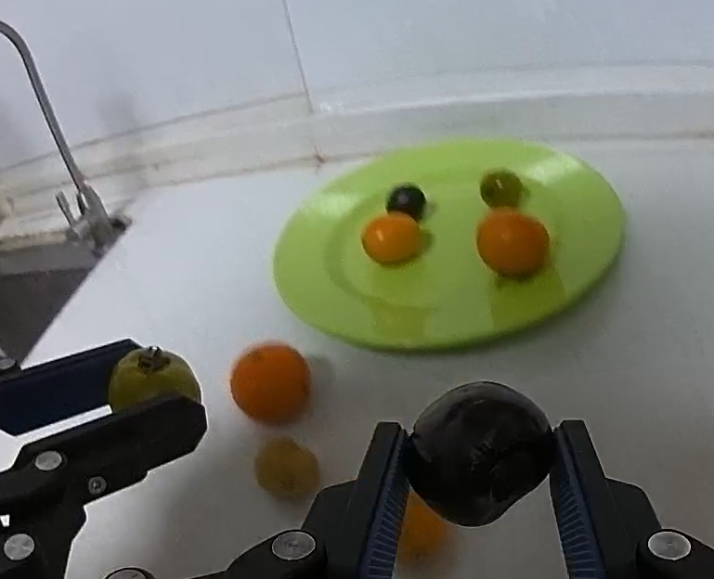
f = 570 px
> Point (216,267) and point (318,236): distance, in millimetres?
The distance is about 87 mm.
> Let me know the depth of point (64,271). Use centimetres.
I'd estimate 53.1 cm.
